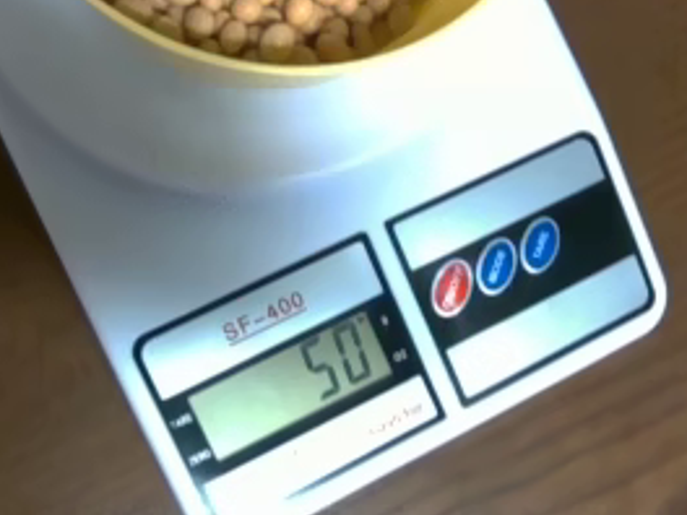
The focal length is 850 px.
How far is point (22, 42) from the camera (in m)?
0.198
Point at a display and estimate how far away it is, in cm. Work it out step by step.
Position in the image: (329, 362)
Endpoints: (203, 428), (378, 341)
Span in the image = √((378 - 203)² + (428 - 341)²) = 195 px
Actual span ≈ 5.1 cm
Depth = focal length × actual span / span in the image = 850 × 5.1 / 195 = 22.2 cm
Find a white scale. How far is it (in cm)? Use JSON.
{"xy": [347, 297], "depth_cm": 22.5}
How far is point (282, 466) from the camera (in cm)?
22.2
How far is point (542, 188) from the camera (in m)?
0.238
